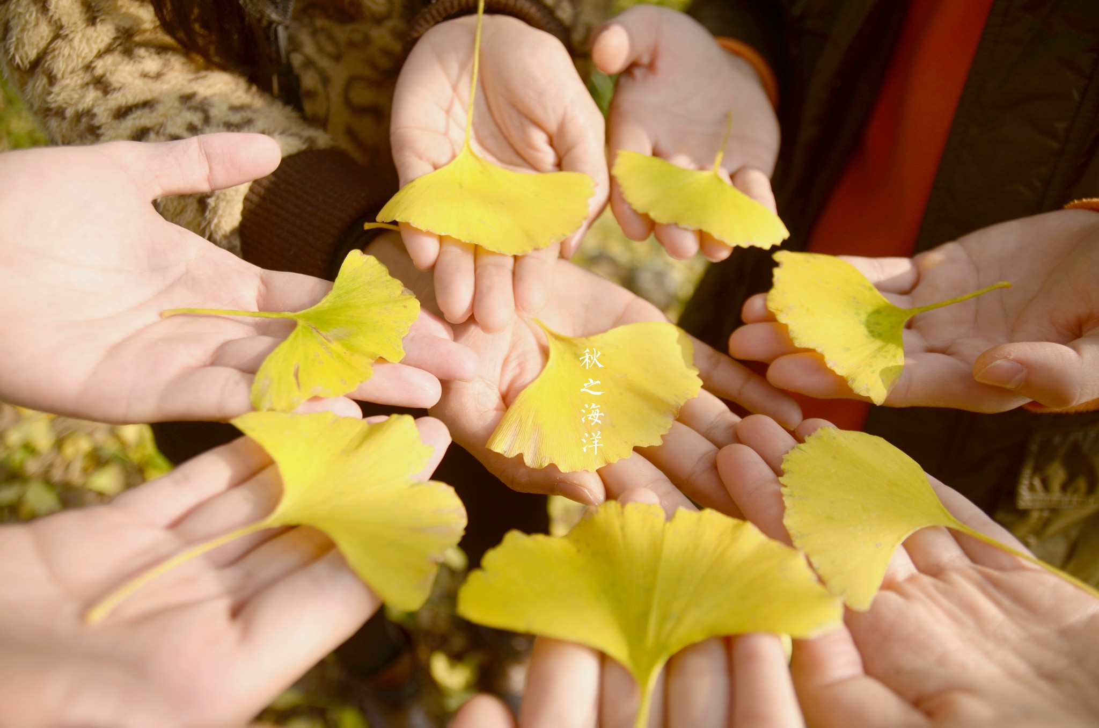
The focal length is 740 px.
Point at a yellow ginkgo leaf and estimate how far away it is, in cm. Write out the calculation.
Pixel: (350, 502)
Edges: (89, 610), (459, 502)
Apparent span = √((459 - 89)² + (610 - 502)²) = 385 px
Physical span ≈ 11.5 cm
Depth = focal length · physical span / apparent span = 740 · 11.5 / 385 = 22.1 cm
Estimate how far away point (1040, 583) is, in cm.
22.1
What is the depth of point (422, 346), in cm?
26.2
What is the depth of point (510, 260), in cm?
29.2
